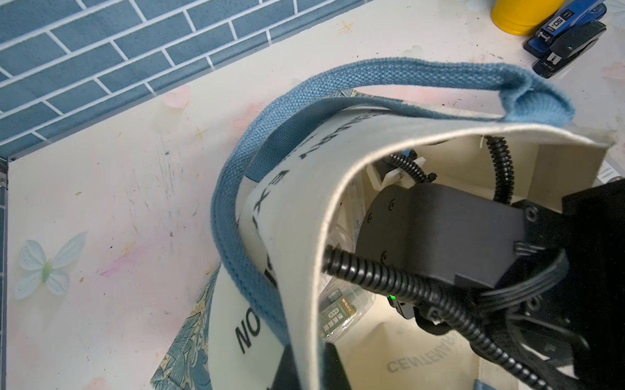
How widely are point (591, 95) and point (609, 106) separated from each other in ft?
0.087

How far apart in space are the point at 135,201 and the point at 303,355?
0.434 meters

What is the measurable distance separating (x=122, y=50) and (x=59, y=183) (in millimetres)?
231

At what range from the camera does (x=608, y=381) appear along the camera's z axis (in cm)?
10.7

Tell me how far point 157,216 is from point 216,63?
302 mm

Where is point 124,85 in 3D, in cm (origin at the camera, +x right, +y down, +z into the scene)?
(-34.3, -18.7, 48.0)

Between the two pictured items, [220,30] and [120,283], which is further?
[220,30]

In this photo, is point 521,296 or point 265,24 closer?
point 521,296

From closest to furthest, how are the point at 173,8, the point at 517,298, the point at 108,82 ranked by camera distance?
the point at 517,298
the point at 173,8
the point at 108,82

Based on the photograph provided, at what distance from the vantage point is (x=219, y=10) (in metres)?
0.451

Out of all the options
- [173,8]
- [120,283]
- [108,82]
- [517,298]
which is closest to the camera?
[517,298]

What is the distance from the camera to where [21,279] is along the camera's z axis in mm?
379

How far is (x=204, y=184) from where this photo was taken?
0.409m

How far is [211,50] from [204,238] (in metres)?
0.339

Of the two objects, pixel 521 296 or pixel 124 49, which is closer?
pixel 521 296

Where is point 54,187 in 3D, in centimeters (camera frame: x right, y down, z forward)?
(-42.5, -1.2, 43.2)

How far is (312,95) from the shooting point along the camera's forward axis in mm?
156

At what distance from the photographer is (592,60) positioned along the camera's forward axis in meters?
0.432

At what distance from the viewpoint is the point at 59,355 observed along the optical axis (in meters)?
0.338

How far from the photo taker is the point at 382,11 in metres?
0.513

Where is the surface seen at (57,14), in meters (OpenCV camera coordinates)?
(-0.355, -0.237, 0.365)

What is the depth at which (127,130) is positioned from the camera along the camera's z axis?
0.462 m

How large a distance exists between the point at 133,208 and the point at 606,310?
0.493 m
